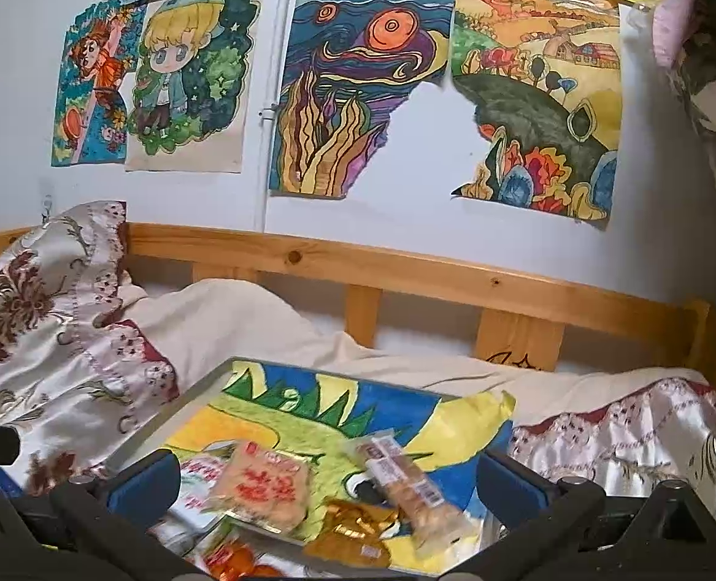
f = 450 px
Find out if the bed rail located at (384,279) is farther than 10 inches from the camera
Yes
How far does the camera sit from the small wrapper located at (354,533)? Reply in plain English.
12.7 inches.
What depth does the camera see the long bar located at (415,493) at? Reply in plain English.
Around 14.2 inches.
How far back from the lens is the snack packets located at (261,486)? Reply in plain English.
Its depth is about 13.8 inches.
